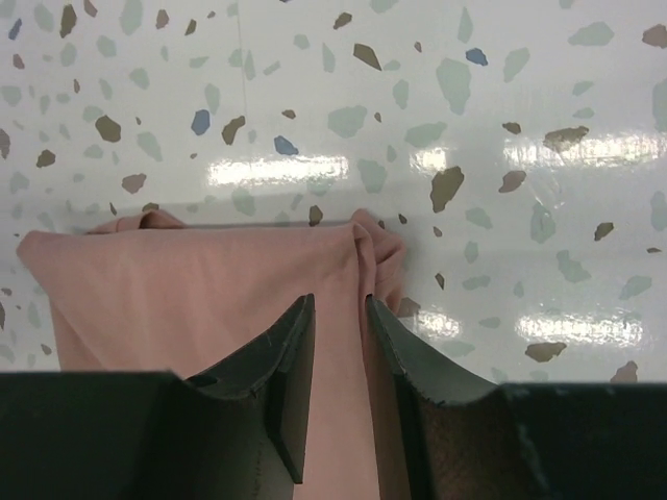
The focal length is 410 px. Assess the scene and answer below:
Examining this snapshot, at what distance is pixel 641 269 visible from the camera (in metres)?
0.19

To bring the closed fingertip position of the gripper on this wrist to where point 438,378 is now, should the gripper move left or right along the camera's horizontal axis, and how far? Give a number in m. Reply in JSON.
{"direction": "right", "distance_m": 0.019}

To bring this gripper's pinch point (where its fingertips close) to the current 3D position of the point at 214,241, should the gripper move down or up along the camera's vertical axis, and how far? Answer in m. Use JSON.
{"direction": "up", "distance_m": 0.026}

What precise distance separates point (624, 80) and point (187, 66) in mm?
227

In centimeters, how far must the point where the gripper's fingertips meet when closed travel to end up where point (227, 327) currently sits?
8.7

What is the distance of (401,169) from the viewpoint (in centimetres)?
21.6

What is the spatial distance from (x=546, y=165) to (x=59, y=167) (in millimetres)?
308

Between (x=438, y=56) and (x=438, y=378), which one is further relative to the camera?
(x=438, y=56)

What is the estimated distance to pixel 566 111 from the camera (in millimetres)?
189

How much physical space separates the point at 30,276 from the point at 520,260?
13.70 inches

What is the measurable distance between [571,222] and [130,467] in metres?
0.21

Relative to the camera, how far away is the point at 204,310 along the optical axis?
0.702 feet

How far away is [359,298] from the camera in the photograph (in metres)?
0.20

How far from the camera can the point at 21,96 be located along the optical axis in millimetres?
280

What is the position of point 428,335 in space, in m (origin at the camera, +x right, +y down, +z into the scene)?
(0.049, 0.045, 0.230)

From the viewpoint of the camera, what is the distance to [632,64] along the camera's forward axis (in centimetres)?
17.8

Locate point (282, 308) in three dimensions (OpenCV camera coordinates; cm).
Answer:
(-2.9, 2.6, 20.5)

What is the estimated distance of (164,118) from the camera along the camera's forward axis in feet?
0.82

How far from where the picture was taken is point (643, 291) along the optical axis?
0.19 m

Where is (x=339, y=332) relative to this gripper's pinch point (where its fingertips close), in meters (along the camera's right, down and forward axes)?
(0.000, 0.019, 0.050)

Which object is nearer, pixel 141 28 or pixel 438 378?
pixel 438 378

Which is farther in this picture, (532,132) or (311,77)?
(311,77)

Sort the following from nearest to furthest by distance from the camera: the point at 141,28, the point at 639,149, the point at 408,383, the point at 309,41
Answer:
1. the point at 408,383
2. the point at 639,149
3. the point at 309,41
4. the point at 141,28

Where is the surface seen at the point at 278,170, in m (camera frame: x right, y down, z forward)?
(-0.036, -0.050, 0.236)

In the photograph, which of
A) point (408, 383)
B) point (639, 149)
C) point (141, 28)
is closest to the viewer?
point (408, 383)

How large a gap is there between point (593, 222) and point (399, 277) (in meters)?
0.10

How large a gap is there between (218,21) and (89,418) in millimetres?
249
